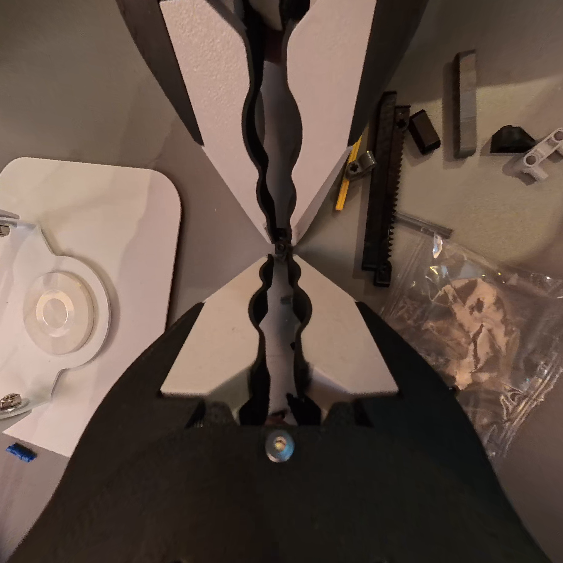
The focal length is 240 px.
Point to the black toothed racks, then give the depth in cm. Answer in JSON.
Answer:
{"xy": [384, 188], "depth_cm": 13.6}

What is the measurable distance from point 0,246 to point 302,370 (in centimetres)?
27.2

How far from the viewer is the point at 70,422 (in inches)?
7.32

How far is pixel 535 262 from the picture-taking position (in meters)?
0.129

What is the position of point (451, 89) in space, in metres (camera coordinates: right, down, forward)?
(0.096, -0.109, 0.134)

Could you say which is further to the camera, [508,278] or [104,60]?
[104,60]

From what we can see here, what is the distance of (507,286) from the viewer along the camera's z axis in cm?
13.0

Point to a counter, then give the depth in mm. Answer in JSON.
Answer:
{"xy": [502, 195], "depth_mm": 131}

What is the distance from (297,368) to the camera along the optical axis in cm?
7.3

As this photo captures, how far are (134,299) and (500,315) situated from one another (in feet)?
0.766

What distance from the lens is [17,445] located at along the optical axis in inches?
7.86

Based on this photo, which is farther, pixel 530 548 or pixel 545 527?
pixel 545 527

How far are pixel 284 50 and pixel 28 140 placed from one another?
0.785 feet

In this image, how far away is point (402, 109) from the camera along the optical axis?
0.439ft

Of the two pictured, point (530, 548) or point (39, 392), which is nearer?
point (530, 548)

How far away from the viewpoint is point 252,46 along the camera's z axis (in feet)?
0.254

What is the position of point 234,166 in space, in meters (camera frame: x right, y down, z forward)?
(-0.021, -0.051, 0.105)

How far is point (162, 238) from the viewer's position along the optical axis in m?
0.168

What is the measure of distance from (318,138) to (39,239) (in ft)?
0.723
